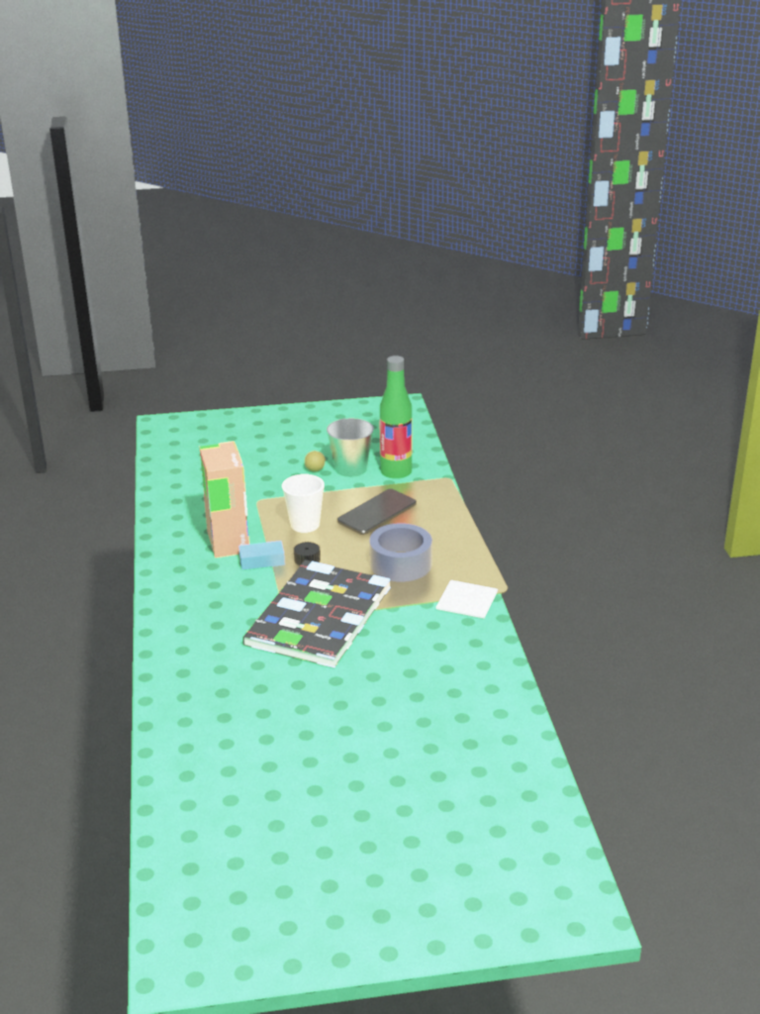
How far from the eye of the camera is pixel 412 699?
1908mm

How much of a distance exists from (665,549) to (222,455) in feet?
5.963

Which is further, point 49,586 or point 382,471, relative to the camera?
point 49,586

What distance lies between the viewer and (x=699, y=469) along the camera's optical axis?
4.023 m

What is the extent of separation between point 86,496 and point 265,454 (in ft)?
5.057

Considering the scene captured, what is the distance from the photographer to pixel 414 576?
2.160 m

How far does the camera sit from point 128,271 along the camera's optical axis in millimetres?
4484

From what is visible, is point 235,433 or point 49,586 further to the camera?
point 49,586

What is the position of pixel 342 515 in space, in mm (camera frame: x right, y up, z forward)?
(-66, -15, 2323)

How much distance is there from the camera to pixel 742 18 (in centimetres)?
456.5

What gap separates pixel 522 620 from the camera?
3.375 m

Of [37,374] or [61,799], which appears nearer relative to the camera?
[61,799]

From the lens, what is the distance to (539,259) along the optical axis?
544.9 cm

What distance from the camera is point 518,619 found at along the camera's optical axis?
3.379 m

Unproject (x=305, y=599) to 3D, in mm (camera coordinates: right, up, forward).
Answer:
(-119, -148, 2091)

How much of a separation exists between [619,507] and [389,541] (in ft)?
5.784

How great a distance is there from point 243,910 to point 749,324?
12.804 feet

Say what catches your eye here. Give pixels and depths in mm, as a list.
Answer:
- block (261,555): 2190 mm
